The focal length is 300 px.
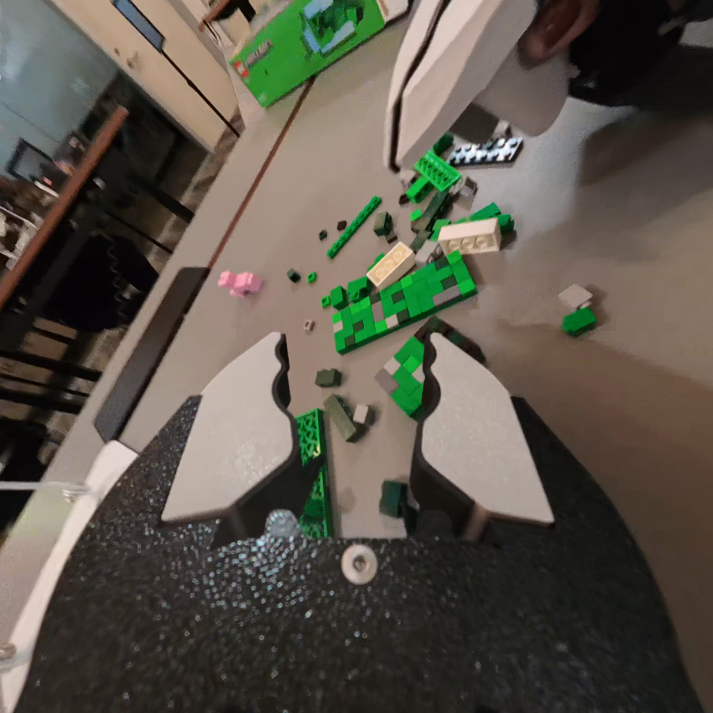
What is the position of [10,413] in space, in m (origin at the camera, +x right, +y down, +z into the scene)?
(-3.202, 0.528, 2.772)

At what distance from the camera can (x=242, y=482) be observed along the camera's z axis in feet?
0.217

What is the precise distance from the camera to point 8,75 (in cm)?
237.2

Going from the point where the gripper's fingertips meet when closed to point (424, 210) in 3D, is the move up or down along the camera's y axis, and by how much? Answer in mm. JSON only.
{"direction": "up", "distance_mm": 99}

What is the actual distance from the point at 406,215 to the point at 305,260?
10.3cm

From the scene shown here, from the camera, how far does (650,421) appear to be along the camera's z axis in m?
0.112

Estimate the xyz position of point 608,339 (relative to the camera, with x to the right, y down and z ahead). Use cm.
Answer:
(10.8, -0.7, 12.9)

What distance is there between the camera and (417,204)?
0.227 meters

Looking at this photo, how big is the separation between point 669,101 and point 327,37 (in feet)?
1.448

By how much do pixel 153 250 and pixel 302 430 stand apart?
3953 mm

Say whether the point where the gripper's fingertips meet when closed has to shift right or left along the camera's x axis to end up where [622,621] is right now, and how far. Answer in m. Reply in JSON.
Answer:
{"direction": "right", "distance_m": 0.041}

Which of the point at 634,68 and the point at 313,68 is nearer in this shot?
the point at 634,68

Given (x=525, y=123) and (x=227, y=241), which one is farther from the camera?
(x=227, y=241)

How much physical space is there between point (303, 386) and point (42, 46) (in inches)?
168.32

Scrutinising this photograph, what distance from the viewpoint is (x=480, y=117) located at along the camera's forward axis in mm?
146

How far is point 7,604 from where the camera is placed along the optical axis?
1.139ft

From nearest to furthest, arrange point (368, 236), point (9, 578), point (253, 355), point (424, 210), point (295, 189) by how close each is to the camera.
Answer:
point (253, 355), point (424, 210), point (368, 236), point (295, 189), point (9, 578)

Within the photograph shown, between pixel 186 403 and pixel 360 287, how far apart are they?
152mm

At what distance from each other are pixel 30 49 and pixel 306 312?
418.6cm

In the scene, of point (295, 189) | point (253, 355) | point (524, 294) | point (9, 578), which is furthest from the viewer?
point (9, 578)

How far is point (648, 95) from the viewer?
0.522ft

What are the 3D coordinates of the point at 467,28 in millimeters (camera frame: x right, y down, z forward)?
(34, -100, 91)

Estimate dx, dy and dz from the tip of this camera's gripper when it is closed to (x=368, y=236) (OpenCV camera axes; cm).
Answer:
(1.0, -8.9, 10.1)

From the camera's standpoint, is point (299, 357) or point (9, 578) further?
point (9, 578)

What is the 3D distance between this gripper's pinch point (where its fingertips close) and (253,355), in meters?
0.052

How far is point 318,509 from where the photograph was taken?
164 mm

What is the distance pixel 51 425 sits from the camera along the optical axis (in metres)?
2.773
